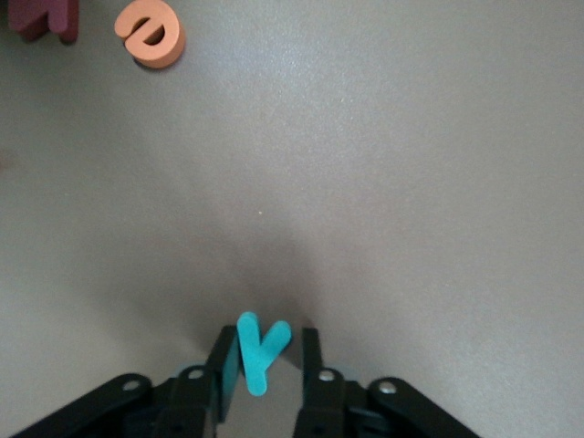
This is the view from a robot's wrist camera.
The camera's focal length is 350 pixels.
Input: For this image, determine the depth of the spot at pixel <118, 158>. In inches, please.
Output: 6.1 inches
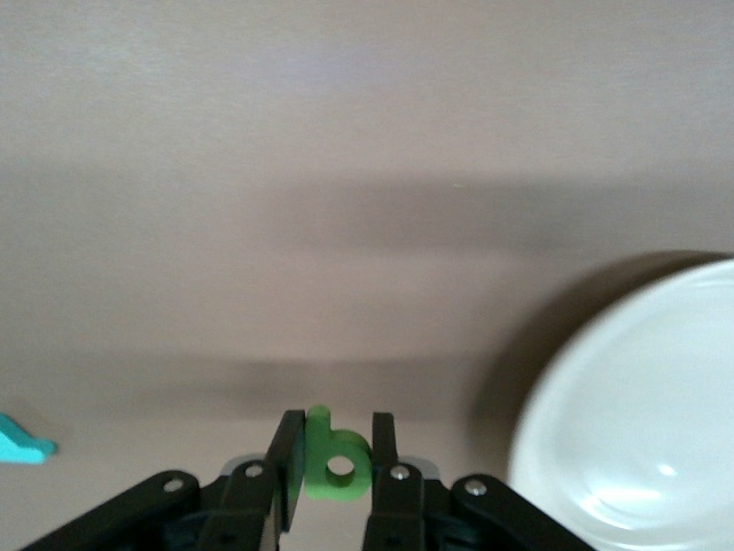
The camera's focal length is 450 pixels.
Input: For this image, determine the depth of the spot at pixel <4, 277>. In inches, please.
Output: 7.6 inches
